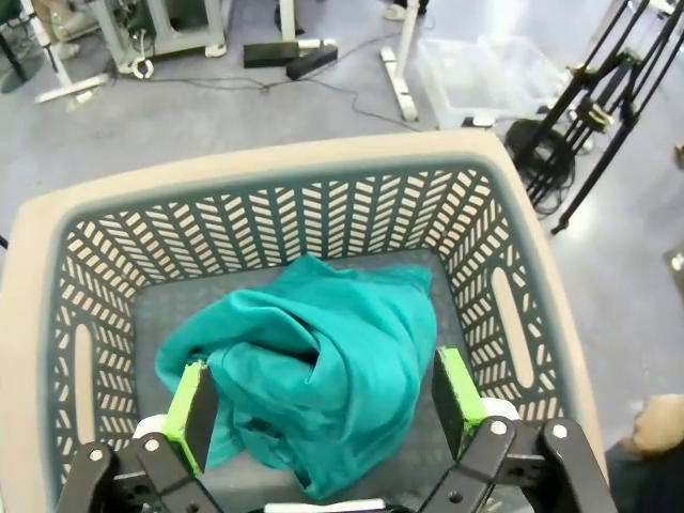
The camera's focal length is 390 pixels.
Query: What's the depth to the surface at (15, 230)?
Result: Around 34.7 cm.
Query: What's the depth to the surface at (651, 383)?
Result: Around 118.1 cm.
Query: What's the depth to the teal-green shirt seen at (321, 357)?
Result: Around 16.8 cm.
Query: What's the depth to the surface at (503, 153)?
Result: Around 41.4 cm.
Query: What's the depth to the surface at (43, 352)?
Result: Around 18.0 cm.
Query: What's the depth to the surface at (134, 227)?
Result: Around 24.5 cm.
